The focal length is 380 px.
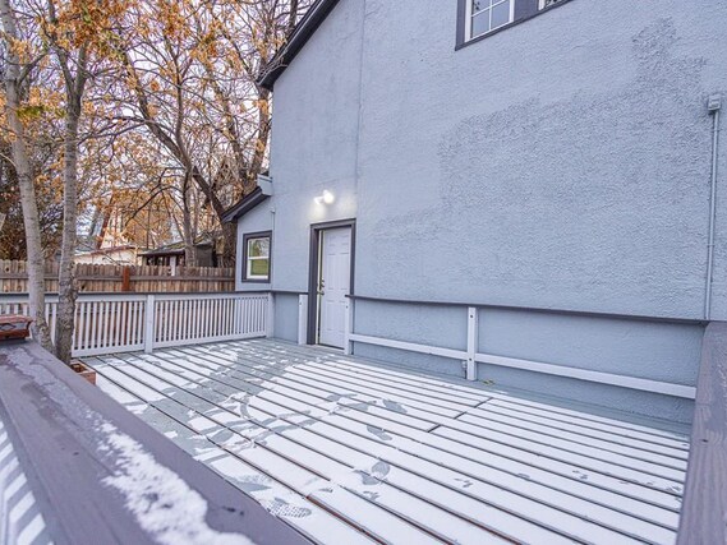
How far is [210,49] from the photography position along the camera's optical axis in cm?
455

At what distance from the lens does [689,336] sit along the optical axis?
3.19 m

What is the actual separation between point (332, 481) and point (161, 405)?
82.1 inches

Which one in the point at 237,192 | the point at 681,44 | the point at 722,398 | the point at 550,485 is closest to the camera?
the point at 722,398

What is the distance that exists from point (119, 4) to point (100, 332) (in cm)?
405

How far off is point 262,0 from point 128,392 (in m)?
7.37

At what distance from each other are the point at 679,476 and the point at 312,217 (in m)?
5.68

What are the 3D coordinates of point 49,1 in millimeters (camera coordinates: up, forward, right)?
(2596, 3704, -3015)

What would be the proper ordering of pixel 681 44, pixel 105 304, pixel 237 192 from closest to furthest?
pixel 681 44
pixel 105 304
pixel 237 192

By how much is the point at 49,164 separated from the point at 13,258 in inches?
118

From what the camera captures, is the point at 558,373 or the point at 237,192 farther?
the point at 237,192

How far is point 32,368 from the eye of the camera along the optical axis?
1.42 m

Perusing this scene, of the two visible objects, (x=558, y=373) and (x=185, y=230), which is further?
(x=185, y=230)

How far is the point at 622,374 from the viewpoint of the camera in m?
3.45

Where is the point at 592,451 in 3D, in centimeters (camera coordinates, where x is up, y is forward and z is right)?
(-125, 266, 159)

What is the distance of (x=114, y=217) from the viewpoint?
41.7 feet

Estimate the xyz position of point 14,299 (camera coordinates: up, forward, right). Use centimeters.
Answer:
(-33, 468, -423)

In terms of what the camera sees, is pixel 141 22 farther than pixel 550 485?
Yes

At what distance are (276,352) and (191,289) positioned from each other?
13.5 ft

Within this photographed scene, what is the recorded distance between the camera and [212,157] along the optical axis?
10.6 m

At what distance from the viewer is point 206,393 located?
381cm

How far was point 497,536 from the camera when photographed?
1780 mm

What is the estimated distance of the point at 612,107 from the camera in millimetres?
3626
